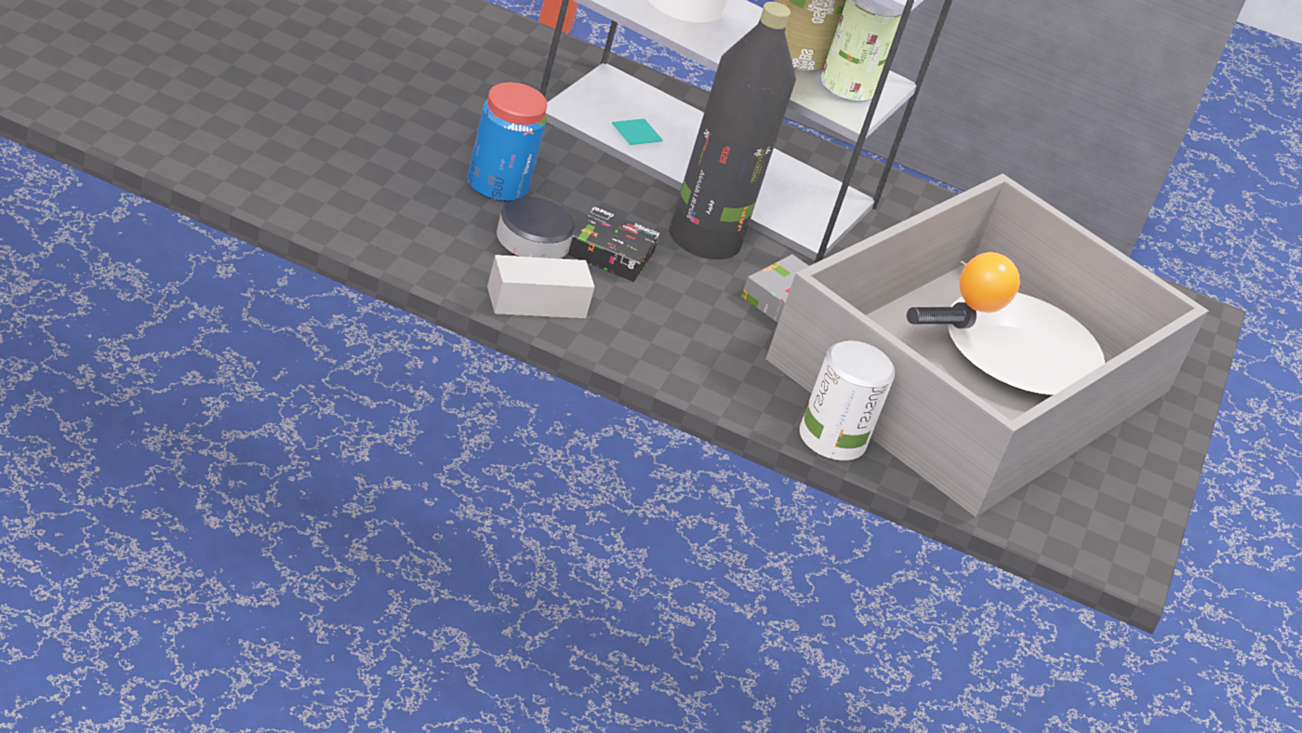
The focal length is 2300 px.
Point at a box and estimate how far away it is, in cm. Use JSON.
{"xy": [613, 244], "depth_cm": 259.6}
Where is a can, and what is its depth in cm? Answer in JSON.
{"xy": [846, 400], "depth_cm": 238.0}
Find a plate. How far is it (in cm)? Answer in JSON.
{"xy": [1029, 345], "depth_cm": 267.9}
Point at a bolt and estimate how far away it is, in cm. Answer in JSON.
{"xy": [943, 315], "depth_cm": 260.1}
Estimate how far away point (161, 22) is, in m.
2.78
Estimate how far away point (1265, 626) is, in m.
3.66
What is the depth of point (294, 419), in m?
3.49
